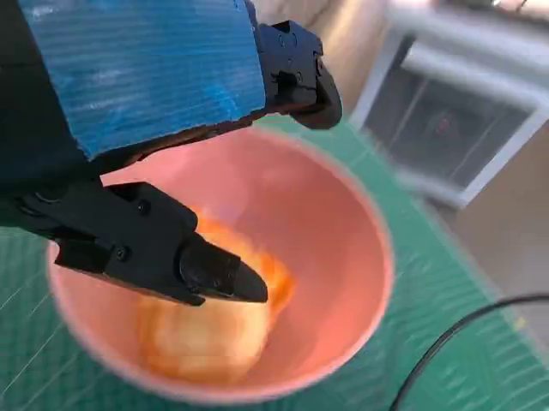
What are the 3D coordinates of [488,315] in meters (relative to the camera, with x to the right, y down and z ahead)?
(0.199, 0.100, 0.309)

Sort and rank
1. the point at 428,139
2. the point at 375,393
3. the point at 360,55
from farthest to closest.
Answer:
the point at 360,55 > the point at 428,139 > the point at 375,393

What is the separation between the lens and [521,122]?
965mm

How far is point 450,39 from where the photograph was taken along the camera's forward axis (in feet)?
2.597

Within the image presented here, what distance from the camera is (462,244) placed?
1.216 metres

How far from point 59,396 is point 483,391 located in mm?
302

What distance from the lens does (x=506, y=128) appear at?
993 millimetres

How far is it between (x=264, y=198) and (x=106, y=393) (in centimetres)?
17.9

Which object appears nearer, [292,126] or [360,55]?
[292,126]

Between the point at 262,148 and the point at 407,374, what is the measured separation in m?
0.211

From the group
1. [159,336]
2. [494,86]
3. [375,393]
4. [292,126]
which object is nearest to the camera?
[159,336]

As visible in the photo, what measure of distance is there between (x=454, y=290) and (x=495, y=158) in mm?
958

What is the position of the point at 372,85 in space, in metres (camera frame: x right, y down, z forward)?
(0.315, -0.389, 1.061)

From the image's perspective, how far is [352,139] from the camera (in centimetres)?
46.1

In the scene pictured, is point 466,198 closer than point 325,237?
No

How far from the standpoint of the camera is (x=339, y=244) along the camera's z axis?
0.251 metres

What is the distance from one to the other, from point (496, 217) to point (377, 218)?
139.9 cm

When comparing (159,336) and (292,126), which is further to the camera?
(292,126)

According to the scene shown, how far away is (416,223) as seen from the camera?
368mm

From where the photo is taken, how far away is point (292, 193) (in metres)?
0.283

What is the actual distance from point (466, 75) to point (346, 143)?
592 millimetres

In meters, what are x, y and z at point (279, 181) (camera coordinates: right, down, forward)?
(0.005, -0.022, 0.285)

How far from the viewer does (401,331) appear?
279 millimetres
